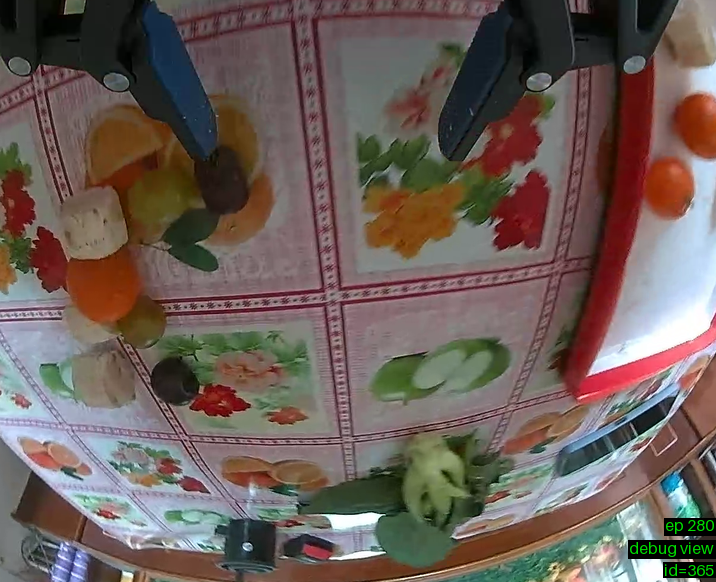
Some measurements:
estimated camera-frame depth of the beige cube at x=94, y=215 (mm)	112
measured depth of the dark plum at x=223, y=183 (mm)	121
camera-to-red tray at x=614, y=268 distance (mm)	151
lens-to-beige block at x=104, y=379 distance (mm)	156
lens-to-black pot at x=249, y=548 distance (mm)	316
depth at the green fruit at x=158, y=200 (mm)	119
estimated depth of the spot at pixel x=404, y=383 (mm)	212
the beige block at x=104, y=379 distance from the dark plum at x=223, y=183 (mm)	127
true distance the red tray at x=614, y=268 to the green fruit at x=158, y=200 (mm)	208
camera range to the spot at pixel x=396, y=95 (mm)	122
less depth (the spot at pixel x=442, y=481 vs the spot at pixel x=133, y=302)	spot at pixel x=133, y=302
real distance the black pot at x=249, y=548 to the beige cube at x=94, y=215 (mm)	373
